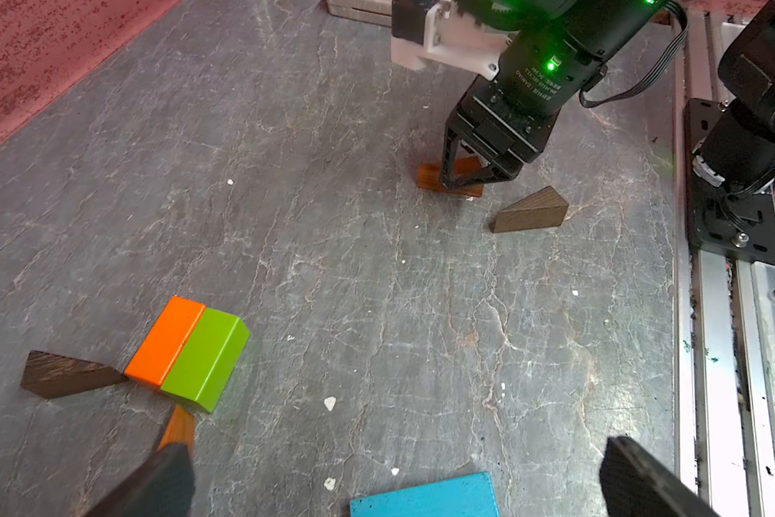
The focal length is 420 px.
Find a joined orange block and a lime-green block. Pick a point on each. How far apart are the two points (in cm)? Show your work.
Joined orange block: pixel (154, 359), depth ≈ 29.9 cm
Lime-green block: pixel (204, 364), depth ≈ 29.7 cm
Difference across the image ≈ 3.7 cm
Depth difference = 29.9 - 29.7 = 0.2 cm
Distance = √(difference across the image² + depth difference²) = √(3.7² + 0.2²) = 3.7 cm
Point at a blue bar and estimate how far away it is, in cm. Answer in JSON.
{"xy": [441, 512], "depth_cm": 25.6}
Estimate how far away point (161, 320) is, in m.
0.32
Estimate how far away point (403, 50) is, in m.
0.32
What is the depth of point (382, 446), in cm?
29.1
